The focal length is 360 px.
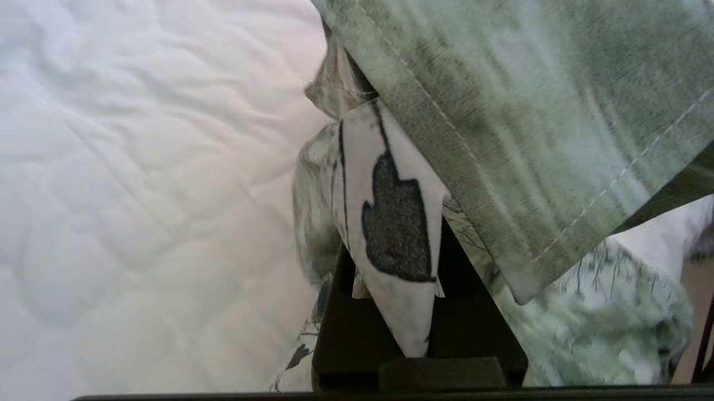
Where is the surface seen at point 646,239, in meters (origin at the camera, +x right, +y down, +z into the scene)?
(0.338, 0.041, 0.421)

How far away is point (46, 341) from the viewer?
10.54 inches

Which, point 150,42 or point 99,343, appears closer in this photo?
point 99,343

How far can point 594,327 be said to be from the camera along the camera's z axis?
336 mm

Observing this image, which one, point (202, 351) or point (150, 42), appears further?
point (150, 42)

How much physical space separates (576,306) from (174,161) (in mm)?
401

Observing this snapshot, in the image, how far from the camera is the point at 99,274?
0.944 feet

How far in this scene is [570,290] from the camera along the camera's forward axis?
34.8cm

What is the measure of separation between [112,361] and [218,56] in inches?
12.28

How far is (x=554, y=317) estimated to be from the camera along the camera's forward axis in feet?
1.10

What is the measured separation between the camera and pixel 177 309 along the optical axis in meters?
0.29

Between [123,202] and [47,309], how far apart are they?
0.318ft

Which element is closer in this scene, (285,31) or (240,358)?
(240,358)

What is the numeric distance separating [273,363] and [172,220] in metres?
0.15

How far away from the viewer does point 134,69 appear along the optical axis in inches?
14.54

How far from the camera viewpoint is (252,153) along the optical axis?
0.35 metres

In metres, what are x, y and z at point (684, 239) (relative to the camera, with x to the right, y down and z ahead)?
(0.402, 0.043, 0.442)

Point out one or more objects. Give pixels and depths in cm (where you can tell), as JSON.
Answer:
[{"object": "bed", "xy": [139, 195], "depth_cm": 31.6}, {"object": "shirt", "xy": [530, 128]}]
